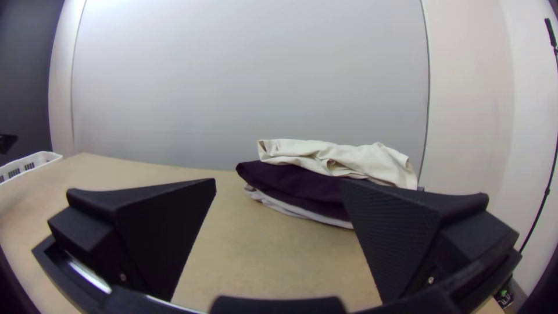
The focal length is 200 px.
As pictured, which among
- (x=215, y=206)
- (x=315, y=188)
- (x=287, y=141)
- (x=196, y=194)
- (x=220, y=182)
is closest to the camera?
(x=196, y=194)

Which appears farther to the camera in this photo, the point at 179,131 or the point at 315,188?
the point at 179,131

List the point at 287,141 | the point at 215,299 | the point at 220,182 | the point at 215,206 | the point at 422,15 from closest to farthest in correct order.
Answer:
the point at 215,299, the point at 215,206, the point at 287,141, the point at 220,182, the point at 422,15

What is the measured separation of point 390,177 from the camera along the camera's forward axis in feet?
0.922

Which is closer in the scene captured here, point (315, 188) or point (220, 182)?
point (315, 188)

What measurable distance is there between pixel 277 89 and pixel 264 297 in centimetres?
58.9

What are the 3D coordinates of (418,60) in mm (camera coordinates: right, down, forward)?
(547, -287, 612)

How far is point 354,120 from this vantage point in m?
0.666

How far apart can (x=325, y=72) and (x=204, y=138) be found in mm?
484

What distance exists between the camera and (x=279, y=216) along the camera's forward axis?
35.3 cm

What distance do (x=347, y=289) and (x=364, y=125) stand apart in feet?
1.900

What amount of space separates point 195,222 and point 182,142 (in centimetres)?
70.0

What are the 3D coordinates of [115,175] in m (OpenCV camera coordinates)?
(-0.494, 0.128, 0.440)

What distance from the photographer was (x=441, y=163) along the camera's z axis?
59.9 cm

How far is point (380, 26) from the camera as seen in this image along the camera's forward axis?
0.597 m

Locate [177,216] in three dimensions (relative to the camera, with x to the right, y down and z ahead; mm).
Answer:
(-40, 33, 66)

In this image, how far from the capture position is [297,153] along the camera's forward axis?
0.362 meters

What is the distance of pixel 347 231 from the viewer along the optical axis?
297mm

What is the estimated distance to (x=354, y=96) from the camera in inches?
25.62

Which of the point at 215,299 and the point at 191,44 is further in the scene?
the point at 191,44

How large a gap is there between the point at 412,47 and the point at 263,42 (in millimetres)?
580

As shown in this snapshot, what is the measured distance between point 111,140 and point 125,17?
1.935 feet

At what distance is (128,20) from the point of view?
1.990ft
